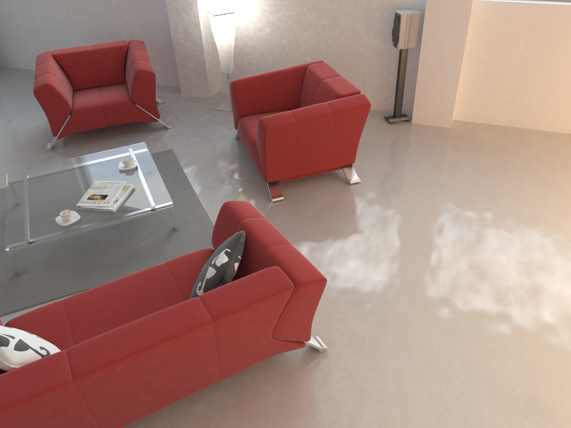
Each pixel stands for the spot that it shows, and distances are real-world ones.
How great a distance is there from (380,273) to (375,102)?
8.66ft

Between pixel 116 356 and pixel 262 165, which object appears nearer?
pixel 116 356

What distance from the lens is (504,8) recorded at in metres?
4.49

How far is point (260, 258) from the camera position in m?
2.60

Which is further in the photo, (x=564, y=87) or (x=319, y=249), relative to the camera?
(x=564, y=87)

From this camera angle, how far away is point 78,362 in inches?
79.1

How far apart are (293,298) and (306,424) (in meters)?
0.70

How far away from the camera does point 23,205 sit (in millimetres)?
3734

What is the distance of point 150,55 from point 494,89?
4030 mm

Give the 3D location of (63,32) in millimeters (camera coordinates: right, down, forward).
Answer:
(-2903, -2371, 6460)

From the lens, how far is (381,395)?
2.65 meters

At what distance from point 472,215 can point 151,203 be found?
248 centimetres

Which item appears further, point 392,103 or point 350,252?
point 392,103

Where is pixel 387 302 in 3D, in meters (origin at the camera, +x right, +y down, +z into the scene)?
(0.66, 0.57, 3.19)

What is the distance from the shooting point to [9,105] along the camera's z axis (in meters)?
6.05

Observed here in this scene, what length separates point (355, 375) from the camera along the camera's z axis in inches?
109

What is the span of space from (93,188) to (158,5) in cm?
293

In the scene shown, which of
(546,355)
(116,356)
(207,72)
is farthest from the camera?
(207,72)

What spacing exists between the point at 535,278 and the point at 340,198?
158cm

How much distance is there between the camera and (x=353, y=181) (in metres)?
4.31

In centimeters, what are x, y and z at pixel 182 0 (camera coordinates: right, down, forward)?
(-112, -232, 538)

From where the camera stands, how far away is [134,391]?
7.24ft

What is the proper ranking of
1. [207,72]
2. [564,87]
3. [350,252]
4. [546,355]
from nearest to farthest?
[546,355]
[350,252]
[564,87]
[207,72]
